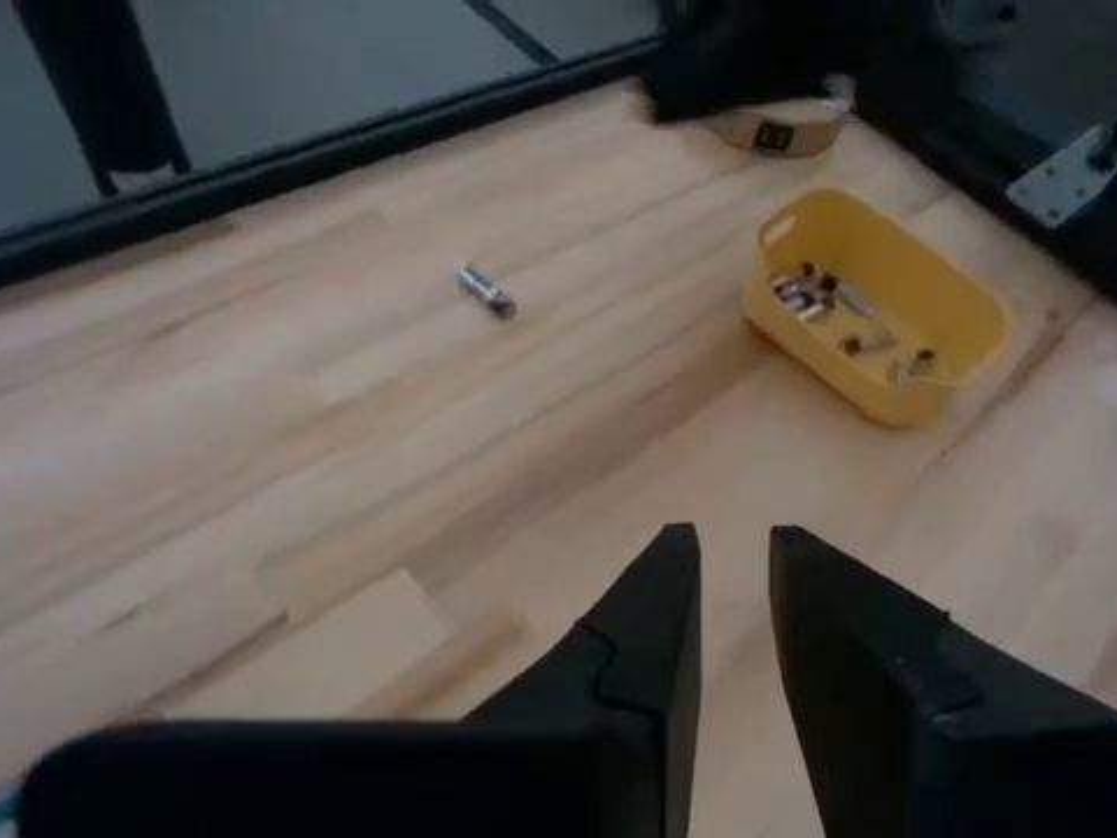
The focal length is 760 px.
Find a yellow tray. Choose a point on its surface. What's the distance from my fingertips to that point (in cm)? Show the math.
Where the fingertips would meet: at (733, 557), depth ≈ 11.0 cm
Yellow tray: at (941, 310), depth ≈ 49.5 cm
Ahead = object depth - fingertip depth = 49.5 - 11.0 = 38.5 cm
Right of the fingertips ≈ 17.3 cm
Down from the fingertips ≈ -9.5 cm
Total distance = √(ahead² + right² + down²) = √(38.5² + 17.3² + (-9.5)²) = 43.3 cm
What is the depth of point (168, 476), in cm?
35.0
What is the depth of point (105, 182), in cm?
123.1
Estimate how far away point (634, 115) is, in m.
0.593
